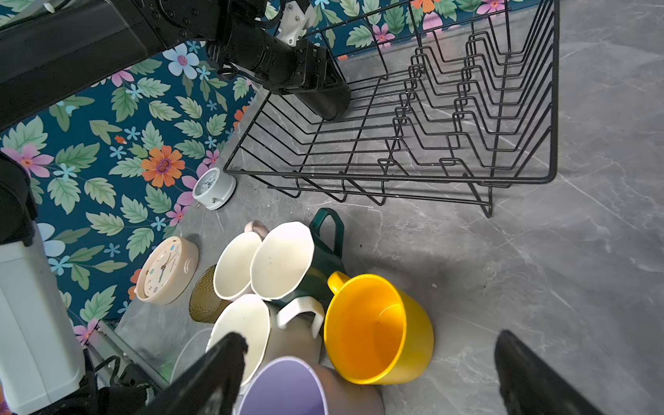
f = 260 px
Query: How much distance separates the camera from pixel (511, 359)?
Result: 7.8 cm
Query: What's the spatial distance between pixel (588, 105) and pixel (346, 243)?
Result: 36.1 cm
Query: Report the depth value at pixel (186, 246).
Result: 58.9 cm
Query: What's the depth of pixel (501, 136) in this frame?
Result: 33.4 cm
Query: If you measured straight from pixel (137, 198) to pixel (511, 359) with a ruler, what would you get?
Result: 84.0 cm
